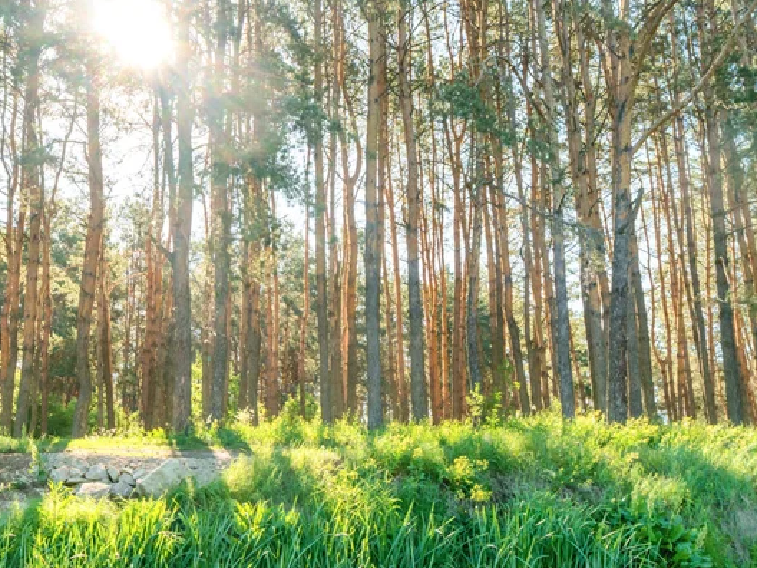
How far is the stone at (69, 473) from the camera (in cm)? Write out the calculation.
Endpoints: (49, 473), (84, 478)
True size ≈ 35.6 cm
Size in pixels = √((84 - 49)² + (478 - 473)²) = 35 px
Focal length ≈ 840 px
Distance = focal length × true size / size in pixels = 840 × 35.6 / 35 = 854.4 cm
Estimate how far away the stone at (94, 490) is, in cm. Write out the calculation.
Endpoints: (77, 489), (110, 491)
True size ≈ 31.8 cm
Size in pixels = √((110 - 77)² + (491 - 489)²) = 33 px
Distance = focal length × true size / size in pixels = 840 × 31.8 / 33 = 809.5 cm
